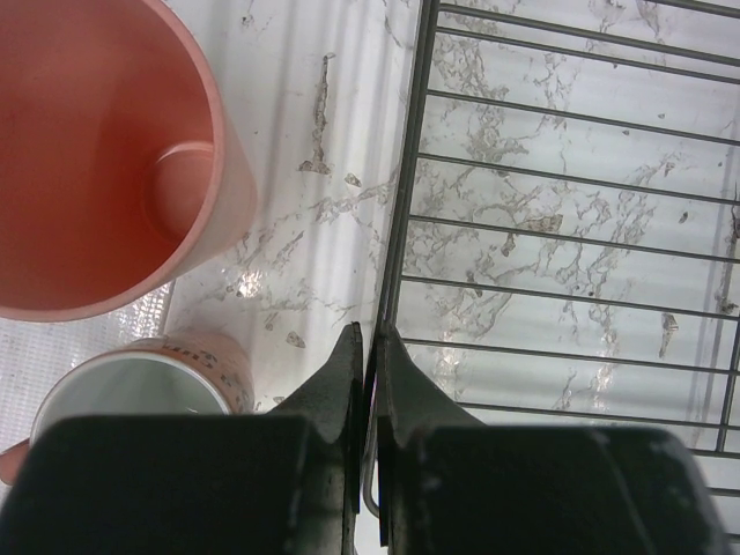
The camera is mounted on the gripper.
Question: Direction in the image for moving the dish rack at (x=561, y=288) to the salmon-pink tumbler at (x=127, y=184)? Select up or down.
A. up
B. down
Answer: A.

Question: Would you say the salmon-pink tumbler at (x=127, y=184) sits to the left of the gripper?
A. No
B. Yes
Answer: B.

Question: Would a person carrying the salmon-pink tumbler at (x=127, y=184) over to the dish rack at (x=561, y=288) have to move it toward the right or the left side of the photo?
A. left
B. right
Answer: B.

